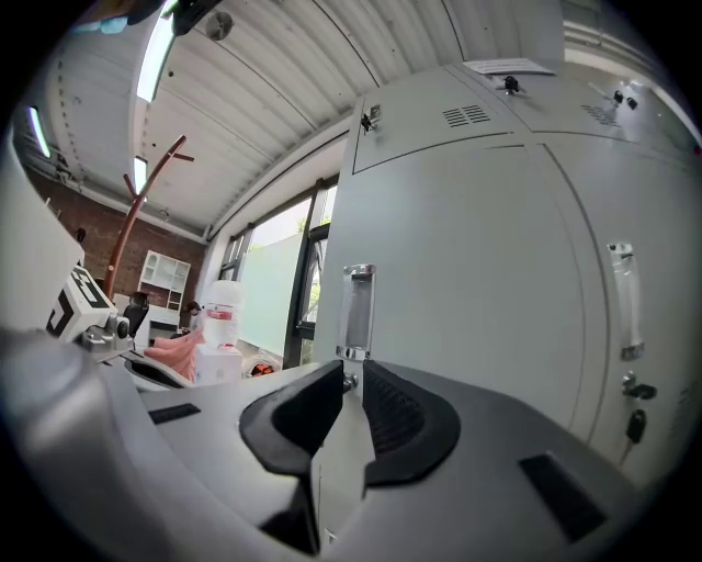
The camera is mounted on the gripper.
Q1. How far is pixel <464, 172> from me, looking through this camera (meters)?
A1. 0.155 meters

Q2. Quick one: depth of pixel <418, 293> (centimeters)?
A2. 15.5 centimeters

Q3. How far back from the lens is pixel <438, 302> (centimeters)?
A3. 14.3 centimeters

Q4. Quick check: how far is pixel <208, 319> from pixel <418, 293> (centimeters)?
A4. 131.6 centimeters

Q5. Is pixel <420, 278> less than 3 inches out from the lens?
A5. no

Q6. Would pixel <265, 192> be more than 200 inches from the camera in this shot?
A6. no

